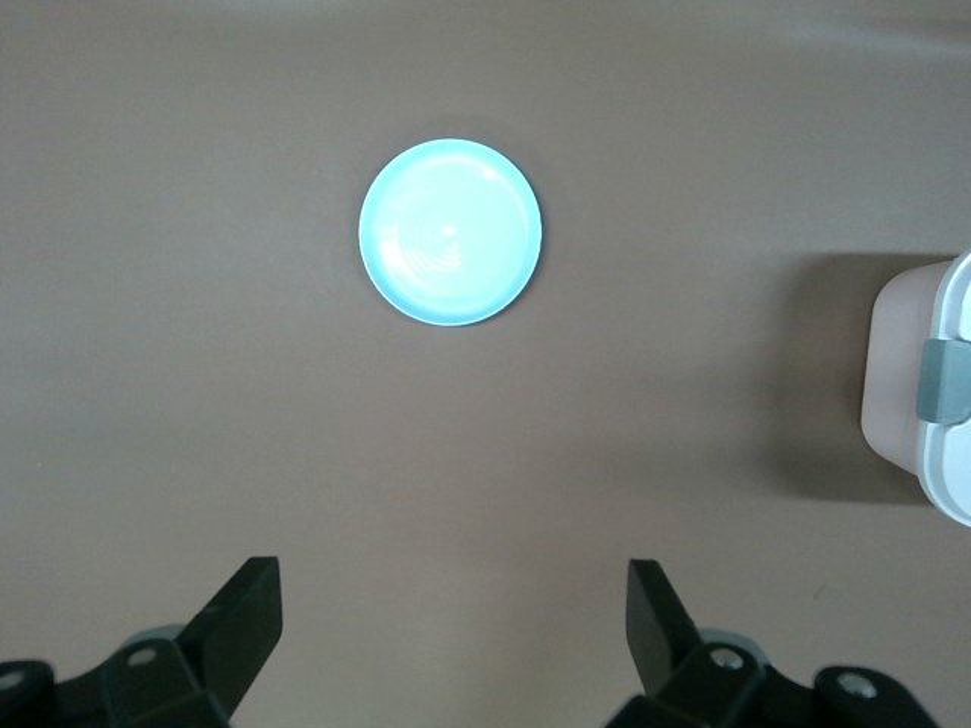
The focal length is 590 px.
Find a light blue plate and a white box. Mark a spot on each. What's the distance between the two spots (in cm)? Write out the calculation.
Light blue plate: at (451, 232), depth ~ 60.5 cm
White box: at (926, 387), depth ~ 45.6 cm
Difference in the image plane ~ 41.1 cm
Depth difference = 60.5 - 45.6 = 14.9 cm
Total distance = sqrt(difference in the image plane**2 + depth difference**2) = sqrt(41.1**2 + 14.9**2) = 43.7 cm
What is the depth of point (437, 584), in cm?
65.5
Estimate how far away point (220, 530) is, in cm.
66.3
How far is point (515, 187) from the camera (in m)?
0.589
